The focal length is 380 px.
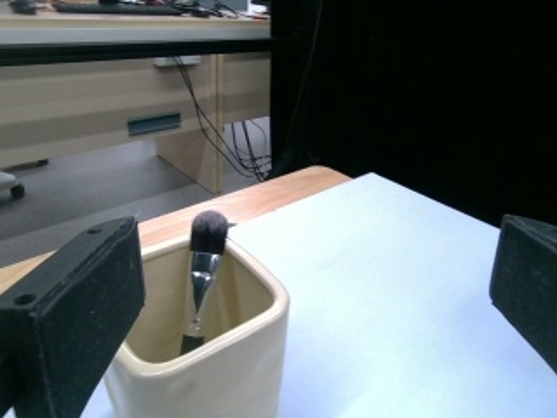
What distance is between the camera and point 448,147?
1.116 metres

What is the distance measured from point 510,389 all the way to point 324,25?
3.952 feet

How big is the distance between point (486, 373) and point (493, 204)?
0.893m

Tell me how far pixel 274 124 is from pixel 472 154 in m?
0.672

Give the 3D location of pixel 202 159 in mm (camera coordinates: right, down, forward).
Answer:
(-346, -228, 1731)

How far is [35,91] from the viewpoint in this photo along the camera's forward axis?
1110 mm

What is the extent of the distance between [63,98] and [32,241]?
21.63 inches

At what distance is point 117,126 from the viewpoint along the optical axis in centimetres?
132.1

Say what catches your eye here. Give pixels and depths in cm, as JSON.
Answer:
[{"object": "brush", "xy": [206, 262], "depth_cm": 20.7}, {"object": "cup", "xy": [237, 366], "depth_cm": 16.6}]

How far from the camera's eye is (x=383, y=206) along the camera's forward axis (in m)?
0.486

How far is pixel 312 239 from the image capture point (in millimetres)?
411

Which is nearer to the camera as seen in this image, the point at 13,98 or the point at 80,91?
the point at 13,98

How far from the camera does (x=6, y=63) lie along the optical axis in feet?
2.620

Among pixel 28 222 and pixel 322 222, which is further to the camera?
pixel 28 222

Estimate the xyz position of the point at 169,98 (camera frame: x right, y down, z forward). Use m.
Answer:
(-0.402, -0.409, 1.392)

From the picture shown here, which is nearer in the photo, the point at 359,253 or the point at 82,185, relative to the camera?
the point at 359,253

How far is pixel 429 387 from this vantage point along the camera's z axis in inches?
10.41

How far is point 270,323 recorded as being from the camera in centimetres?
16.9
